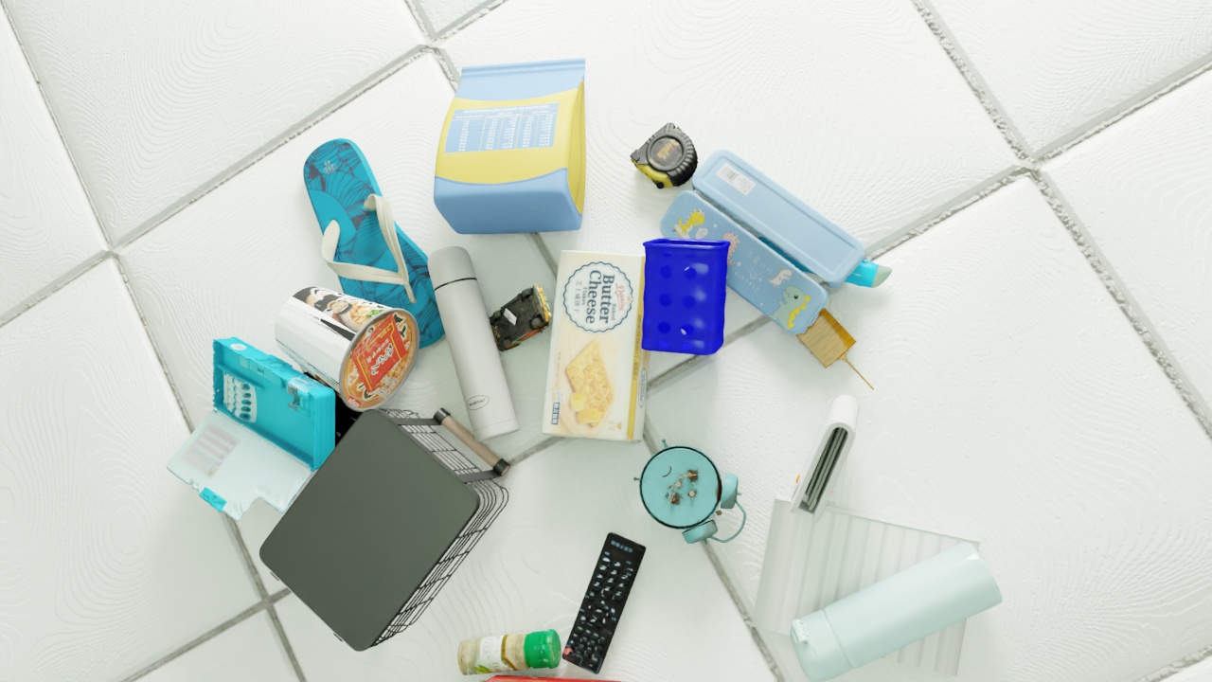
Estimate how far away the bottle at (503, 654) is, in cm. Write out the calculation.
Opposite edges: (457, 659), (561, 648)
Actual span ~ 11.5 cm
Span in pixels = sqrt((561 - 457)**2 + (659 - 648)**2) = 105 px
Focal length ~ 870 px
Depth = focal length * actual span / span in pixels = 870 * 11.5 / 105 = 95.3 cm
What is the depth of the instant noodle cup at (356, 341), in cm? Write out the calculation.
Opposite edges: (293, 295), (403, 382)
Actual span ~ 15.9 cm
Span in pixels = sqrt((403 - 293)**2 + (382 - 295)**2) = 140 px
Depth = focal length * actual span / span in pixels = 870 * 15.9 / 140 = 98.8 cm
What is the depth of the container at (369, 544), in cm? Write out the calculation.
Opposite edges: (442, 424), (304, 603)
Actual span ~ 24.9 cm
Span in pixels = sqrt((442 - 304)**2 + (603 - 424)**2) = 226 px
Depth = focal length * actual span / span in pixels = 870 * 24.9 / 226 = 95.9 cm
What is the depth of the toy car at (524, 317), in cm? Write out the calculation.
Opposite edges: (493, 334), (547, 301)
Actual span ~ 7.1 cm
Span in pixels = sqrt((547 - 493)**2 + (334 - 301)**2) = 63 px
Depth = focal length * actual span / span in pixels = 870 * 7.1 / 63 = 98.0 cm
